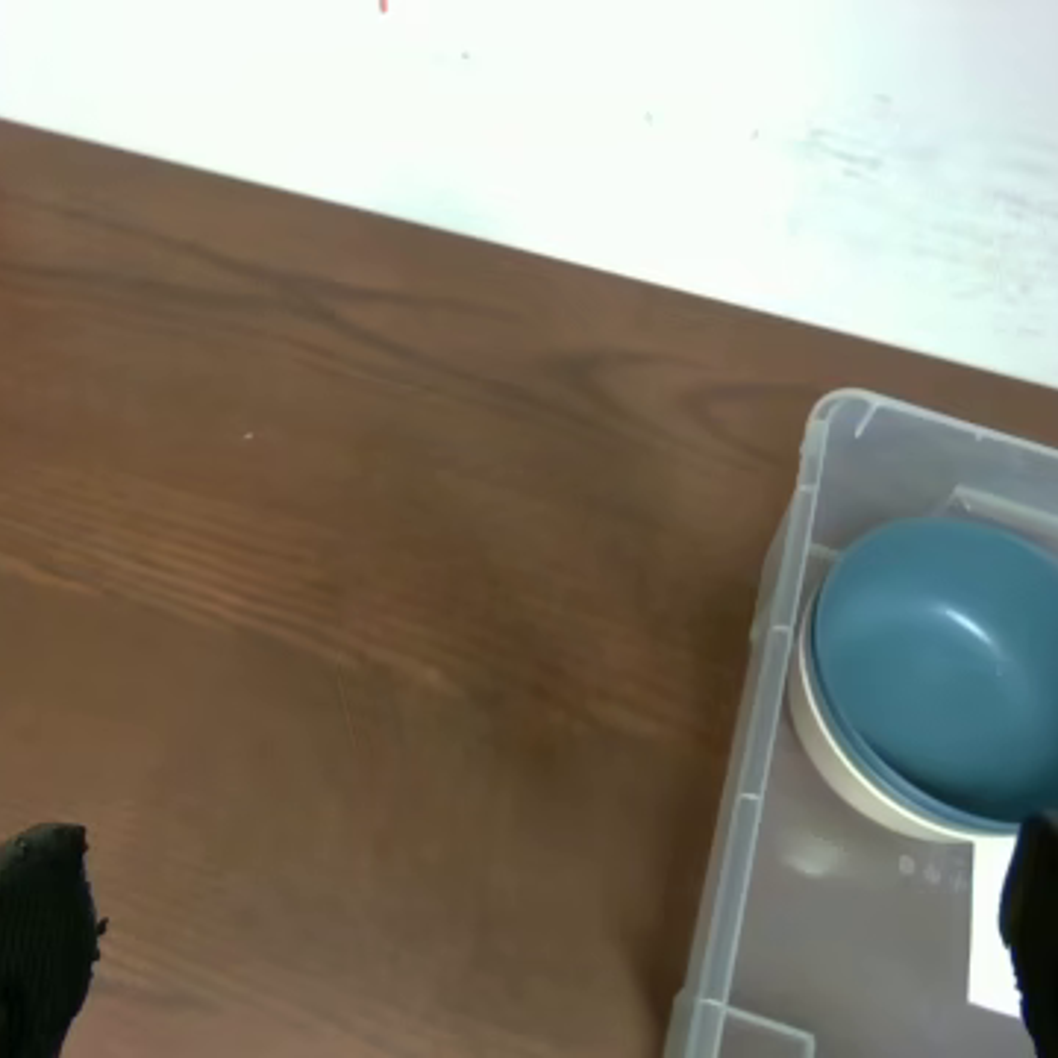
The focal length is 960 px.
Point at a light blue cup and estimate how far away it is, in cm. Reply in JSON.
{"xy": [971, 677], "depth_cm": 52.7}
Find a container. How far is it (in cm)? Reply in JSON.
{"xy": [853, 965], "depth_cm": 48.5}
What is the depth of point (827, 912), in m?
0.497
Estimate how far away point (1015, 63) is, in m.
0.519
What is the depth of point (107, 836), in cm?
48.1
